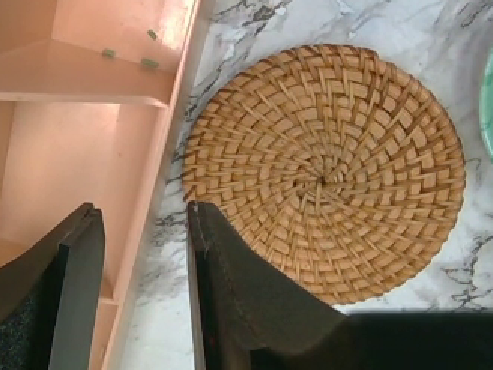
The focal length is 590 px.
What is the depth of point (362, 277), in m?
0.239
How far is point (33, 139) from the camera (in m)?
0.229
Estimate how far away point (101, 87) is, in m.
0.191
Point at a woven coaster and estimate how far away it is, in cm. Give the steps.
Location: (325, 152)
Edge pixels: (227, 85), (442, 244)
Size in pixels = √((442 − 227)² + (244 − 85)²) = 267 px
Actual size ≈ 10.4 cm
Depth = focal length × actual size / size in pixels = 590 × 10.4 / 267 = 23.0 cm
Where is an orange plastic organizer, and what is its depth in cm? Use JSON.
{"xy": [44, 44], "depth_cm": 22.6}
